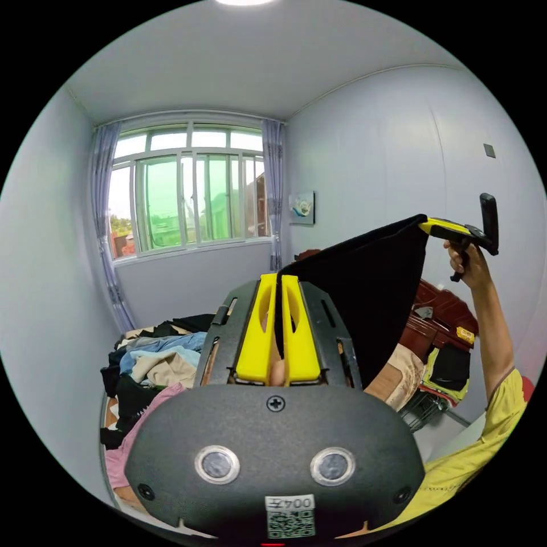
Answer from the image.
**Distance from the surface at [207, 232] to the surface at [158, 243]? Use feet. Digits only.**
3.6

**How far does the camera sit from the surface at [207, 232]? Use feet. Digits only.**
10.7

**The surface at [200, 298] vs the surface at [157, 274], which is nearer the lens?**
surface at [157, 274]

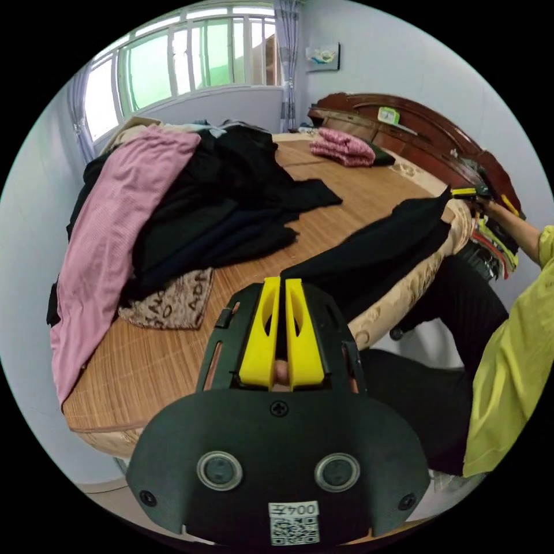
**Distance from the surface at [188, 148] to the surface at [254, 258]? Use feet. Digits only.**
1.5

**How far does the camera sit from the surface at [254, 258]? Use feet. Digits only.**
1.7

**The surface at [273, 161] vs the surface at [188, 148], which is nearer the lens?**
surface at [188, 148]

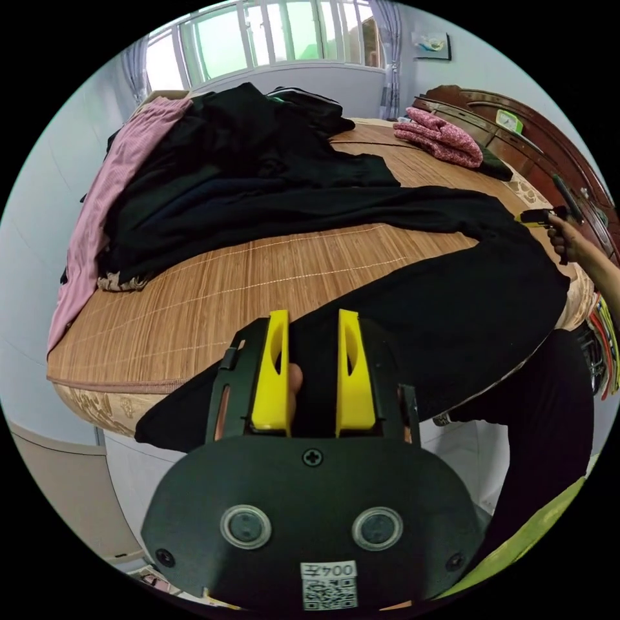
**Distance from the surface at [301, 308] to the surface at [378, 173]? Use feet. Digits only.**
1.8

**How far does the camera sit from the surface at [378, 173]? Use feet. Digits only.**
1.5

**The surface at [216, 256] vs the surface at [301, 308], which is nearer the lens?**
surface at [301, 308]

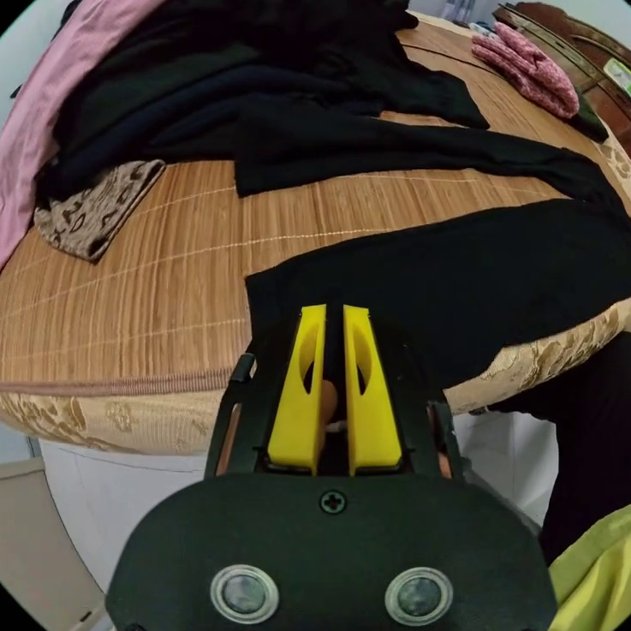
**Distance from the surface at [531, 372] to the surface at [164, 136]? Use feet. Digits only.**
2.3

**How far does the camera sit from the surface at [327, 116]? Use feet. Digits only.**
1.0

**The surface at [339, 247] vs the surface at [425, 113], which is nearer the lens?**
surface at [339, 247]

